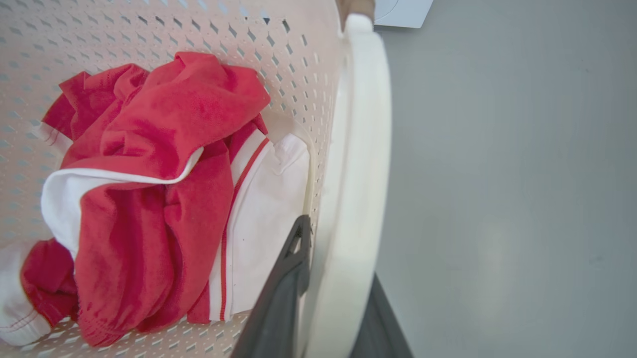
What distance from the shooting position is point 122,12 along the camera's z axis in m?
0.144

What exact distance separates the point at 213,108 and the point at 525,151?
251 millimetres

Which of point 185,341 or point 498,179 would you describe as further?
point 498,179

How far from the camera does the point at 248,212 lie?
0.555ft

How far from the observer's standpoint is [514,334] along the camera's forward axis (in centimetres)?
19.5

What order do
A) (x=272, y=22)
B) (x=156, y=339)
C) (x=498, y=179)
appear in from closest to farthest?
(x=272, y=22) → (x=156, y=339) → (x=498, y=179)

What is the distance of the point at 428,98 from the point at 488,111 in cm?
5.4

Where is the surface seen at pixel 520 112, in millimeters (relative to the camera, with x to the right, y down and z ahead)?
(181, -77, 213)

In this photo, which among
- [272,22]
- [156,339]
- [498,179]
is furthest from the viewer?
[498,179]

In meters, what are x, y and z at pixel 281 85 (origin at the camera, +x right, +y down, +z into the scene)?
(-0.024, -0.076, 0.165)

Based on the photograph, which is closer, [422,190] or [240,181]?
[240,181]

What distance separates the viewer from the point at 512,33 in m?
0.221

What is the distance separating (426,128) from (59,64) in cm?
28.9

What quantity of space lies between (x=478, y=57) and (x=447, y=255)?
18.6 cm

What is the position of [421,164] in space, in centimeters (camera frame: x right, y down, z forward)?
(9.5, -3.1, 22.2)

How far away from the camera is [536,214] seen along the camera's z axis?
0.202m

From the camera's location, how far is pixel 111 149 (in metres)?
0.137

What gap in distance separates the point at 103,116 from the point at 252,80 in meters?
0.114

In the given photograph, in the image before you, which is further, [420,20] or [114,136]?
[420,20]

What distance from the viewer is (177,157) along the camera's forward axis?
5.33 inches

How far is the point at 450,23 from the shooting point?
0.232m

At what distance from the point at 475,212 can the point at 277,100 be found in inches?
7.40

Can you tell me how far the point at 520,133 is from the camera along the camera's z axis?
211 millimetres
